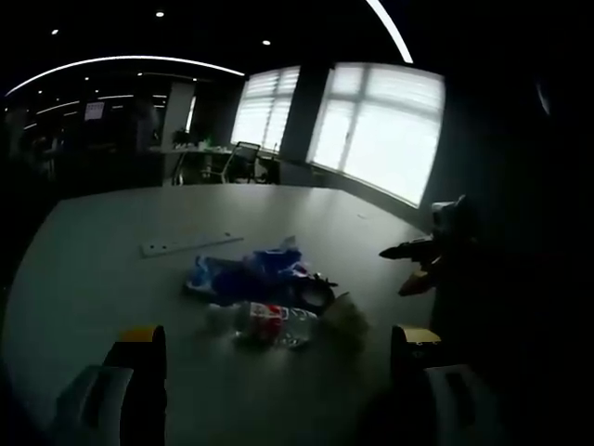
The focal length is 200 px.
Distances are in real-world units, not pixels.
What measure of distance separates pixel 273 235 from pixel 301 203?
0.42 m

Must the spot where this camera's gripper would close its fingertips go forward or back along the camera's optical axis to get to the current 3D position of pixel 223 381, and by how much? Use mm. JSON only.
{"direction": "forward", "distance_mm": 86}

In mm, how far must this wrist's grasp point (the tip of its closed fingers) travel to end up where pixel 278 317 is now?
181

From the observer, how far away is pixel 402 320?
0.38m

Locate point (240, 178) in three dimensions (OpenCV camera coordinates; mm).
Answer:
(-699, -874, 2850)

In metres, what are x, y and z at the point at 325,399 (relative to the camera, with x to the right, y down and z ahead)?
(0.056, 0.237, 0.211)

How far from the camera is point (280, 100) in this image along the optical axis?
3082mm

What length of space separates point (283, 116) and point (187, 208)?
126.78 inches

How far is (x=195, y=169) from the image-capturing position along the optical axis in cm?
309.7

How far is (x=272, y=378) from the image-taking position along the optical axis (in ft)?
0.76

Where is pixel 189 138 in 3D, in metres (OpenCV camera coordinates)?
(-1.986, -1.994, 3.321)

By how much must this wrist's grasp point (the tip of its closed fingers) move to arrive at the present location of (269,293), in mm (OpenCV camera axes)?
(-32, 63, 258)

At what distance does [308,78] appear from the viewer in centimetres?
252.2

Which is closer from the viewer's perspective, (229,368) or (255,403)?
(255,403)

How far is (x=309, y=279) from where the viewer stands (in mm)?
453

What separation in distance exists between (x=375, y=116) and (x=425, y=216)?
4.588 ft

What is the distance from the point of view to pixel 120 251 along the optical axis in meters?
0.37

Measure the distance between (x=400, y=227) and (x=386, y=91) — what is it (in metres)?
2.01

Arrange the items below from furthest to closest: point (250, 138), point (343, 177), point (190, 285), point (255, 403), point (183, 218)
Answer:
point (250, 138), point (343, 177), point (183, 218), point (190, 285), point (255, 403)

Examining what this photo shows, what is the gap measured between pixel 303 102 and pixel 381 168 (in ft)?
5.79

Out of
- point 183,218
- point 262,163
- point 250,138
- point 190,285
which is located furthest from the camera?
point 250,138

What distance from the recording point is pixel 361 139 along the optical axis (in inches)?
88.52

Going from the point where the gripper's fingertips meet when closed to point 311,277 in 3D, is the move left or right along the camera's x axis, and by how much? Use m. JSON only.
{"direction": "right", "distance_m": 0.061}

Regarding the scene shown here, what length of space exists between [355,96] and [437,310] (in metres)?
2.83

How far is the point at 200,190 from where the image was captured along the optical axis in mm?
876

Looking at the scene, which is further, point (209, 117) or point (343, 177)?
point (209, 117)

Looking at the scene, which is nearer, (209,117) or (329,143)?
(329,143)
